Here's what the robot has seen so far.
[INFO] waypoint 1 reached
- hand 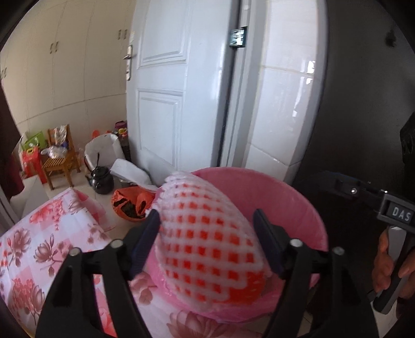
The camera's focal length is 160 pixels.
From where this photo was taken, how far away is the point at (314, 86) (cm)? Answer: roughly 33.8 cm
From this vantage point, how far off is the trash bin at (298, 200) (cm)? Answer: roughly 23.6 cm
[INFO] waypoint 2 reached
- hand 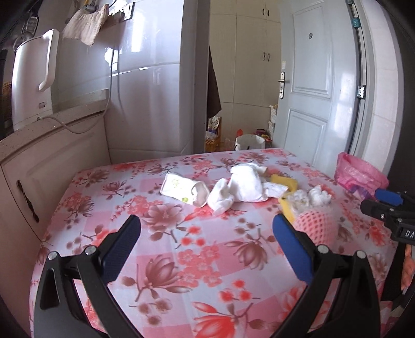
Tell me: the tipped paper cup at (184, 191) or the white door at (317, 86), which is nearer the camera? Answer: the tipped paper cup
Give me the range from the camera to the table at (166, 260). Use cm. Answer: roughly 20.0 cm
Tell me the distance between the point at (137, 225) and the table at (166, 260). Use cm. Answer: roughly 13.2 cm
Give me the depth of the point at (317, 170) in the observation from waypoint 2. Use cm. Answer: roughly 47.4 cm
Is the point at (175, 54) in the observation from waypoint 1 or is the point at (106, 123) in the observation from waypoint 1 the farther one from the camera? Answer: the point at (106, 123) in the observation from waypoint 1
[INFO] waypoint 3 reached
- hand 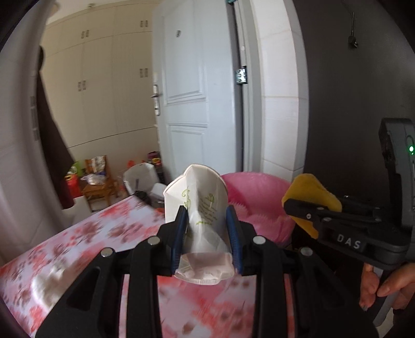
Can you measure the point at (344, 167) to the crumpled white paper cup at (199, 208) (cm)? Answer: roughly 59.7 cm
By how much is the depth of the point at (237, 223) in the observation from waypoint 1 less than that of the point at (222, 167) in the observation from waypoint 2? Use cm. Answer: 35.2 cm
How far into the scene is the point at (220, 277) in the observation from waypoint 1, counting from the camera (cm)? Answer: roughly 8.3 cm
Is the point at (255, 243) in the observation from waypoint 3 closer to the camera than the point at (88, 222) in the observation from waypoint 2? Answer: yes
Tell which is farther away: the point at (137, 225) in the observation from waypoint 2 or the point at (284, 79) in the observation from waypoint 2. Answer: the point at (284, 79) in the observation from waypoint 2
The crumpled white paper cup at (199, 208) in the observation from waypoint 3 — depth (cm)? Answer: roughly 10.8 cm
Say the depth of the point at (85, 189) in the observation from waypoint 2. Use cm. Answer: roughly 32.8 cm
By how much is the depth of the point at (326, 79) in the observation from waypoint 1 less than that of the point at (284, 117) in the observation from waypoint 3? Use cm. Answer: 27.0 cm
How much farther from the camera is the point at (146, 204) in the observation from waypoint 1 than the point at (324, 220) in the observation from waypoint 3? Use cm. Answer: 79.0 cm
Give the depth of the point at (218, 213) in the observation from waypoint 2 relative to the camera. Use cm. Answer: roughly 29.0 cm
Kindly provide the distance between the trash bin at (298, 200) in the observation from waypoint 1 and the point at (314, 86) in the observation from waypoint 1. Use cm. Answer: roughly 35.3 cm
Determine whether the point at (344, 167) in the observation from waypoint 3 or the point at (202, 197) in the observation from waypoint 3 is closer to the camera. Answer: the point at (202, 197) in the observation from waypoint 3
